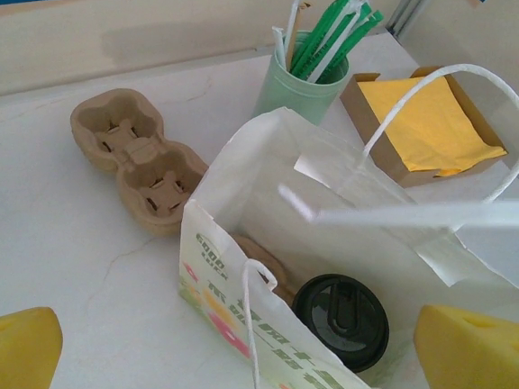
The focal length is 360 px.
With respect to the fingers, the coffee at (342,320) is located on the right.
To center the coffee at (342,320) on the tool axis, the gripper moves 3.8 inches right and 6.5 inches down.
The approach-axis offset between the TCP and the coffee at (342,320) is 6.5 inches.
